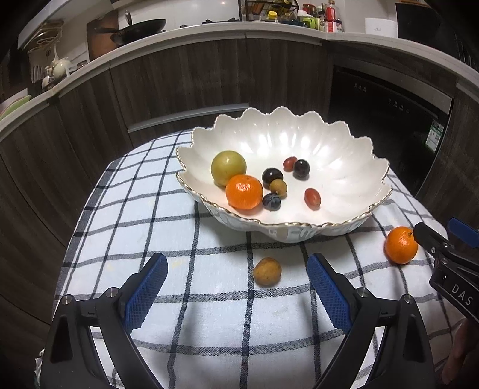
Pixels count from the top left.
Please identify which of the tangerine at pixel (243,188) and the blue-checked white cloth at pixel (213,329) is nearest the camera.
the blue-checked white cloth
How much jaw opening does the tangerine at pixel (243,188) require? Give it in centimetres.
4.2 cm
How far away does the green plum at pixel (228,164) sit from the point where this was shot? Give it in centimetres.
22.2 cm
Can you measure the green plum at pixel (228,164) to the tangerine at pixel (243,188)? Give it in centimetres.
4.3 cm
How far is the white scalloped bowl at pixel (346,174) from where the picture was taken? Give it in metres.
0.243 m
